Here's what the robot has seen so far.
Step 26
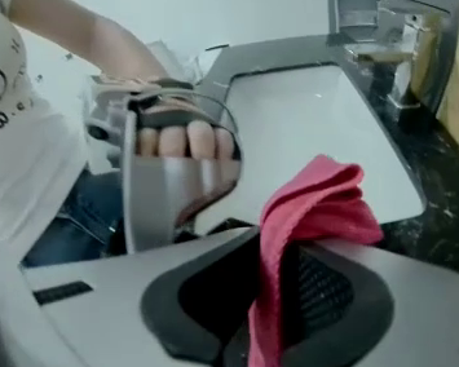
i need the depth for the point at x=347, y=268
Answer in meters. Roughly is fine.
0.07

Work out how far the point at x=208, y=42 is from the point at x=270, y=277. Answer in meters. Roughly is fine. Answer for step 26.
2.37

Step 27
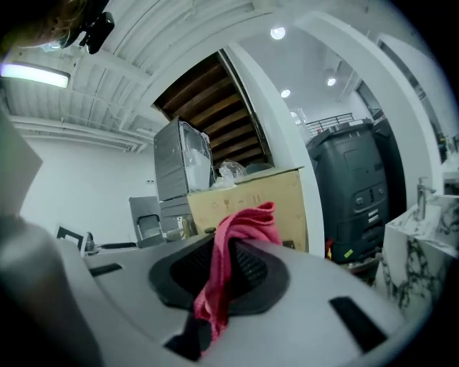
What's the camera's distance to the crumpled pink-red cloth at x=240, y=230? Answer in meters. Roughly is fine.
0.10

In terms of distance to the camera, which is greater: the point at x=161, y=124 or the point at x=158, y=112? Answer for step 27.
point at x=161, y=124

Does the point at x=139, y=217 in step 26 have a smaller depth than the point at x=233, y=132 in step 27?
Yes.

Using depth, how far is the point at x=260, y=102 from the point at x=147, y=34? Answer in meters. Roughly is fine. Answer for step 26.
2.34

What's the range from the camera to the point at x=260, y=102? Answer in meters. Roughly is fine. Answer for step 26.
0.39

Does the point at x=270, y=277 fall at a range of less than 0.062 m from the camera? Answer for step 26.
No.

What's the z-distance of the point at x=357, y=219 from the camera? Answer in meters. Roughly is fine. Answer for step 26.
0.10

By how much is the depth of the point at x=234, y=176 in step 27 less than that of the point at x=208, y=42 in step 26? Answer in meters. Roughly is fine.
1.25

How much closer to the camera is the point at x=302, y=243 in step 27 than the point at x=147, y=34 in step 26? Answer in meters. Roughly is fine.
1.50

